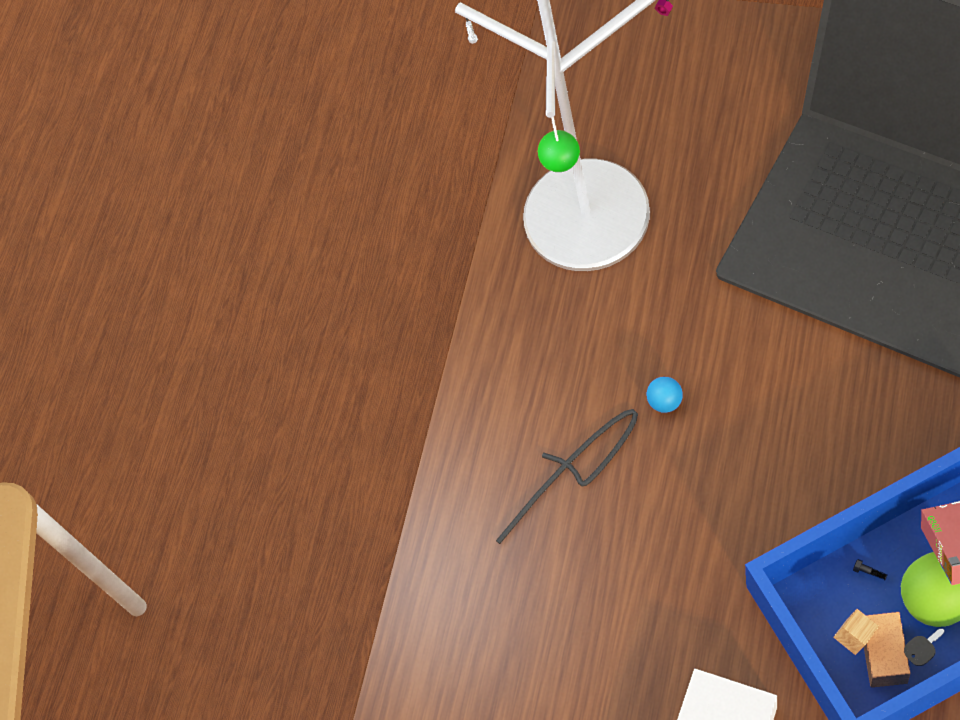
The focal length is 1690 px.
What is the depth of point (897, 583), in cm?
175.9
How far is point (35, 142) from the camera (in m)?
2.98
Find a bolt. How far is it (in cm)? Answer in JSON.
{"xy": [868, 570], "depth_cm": 176.0}
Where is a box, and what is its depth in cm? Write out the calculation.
Position in the image: (887, 652)
Edge pixels: (879, 614), (891, 685)
Size in the image = √((891 - 879)² + (685 - 614)²) = 72 px
Physical size ≈ 7.1 cm
Distance = focal length × physical size / size in the image = 1690 × 7.1 / 72 = 166.7 cm
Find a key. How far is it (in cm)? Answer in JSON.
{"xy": [922, 648], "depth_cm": 167.8}
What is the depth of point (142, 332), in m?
2.78
